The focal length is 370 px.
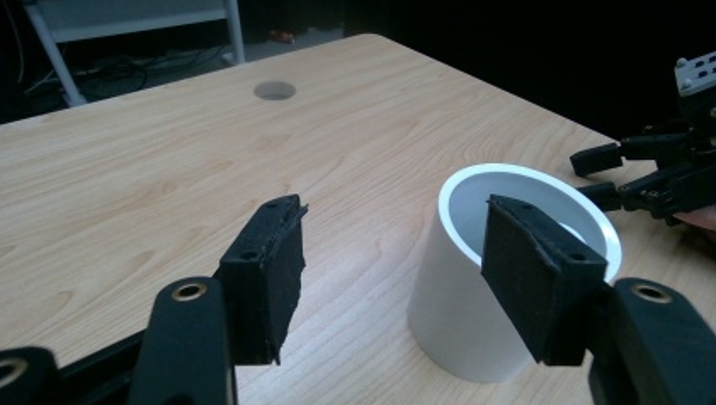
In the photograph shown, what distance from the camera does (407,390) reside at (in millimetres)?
269

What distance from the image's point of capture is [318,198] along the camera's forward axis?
0.437 m

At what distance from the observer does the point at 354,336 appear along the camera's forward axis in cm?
29.1

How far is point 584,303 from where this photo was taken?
0.237 feet

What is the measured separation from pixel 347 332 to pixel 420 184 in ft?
0.865

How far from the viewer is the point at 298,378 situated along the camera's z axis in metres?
0.244

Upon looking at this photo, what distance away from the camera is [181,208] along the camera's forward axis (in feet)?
1.144

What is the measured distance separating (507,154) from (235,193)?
406 millimetres

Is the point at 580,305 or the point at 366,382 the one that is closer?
the point at 580,305

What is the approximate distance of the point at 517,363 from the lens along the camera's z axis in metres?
0.265

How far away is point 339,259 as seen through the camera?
36.1cm

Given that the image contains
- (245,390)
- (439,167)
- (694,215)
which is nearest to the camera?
(245,390)

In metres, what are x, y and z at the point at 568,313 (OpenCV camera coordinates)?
(0.042, 0.022, 0.073)

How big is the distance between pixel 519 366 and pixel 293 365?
16.6 centimetres

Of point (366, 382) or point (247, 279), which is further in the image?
point (366, 382)

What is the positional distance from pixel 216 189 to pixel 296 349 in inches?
7.77

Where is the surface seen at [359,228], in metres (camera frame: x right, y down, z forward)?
(0.002, 0.030, 0.416)

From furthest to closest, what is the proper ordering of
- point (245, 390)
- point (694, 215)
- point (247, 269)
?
point (694, 215) → point (245, 390) → point (247, 269)

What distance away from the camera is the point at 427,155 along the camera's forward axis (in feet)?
1.817

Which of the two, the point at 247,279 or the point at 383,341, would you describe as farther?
the point at 383,341

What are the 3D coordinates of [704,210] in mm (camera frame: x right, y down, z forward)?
(344, 8, 364)

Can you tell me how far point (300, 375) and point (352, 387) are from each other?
0.125 ft

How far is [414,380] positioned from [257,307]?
24.3 centimetres
